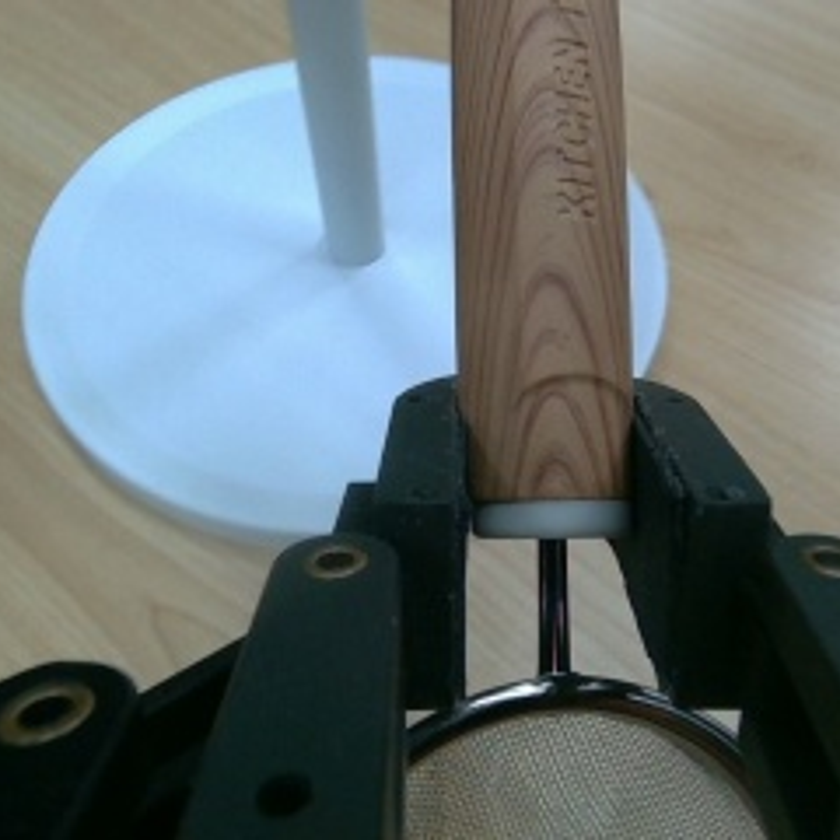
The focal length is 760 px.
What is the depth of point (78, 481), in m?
0.215
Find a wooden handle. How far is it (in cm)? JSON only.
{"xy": [537, 47], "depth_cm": 9.5}
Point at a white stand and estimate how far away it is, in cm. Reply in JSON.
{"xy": [225, 351], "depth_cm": 22.9}
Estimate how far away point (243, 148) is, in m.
0.274
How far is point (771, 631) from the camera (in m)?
0.071
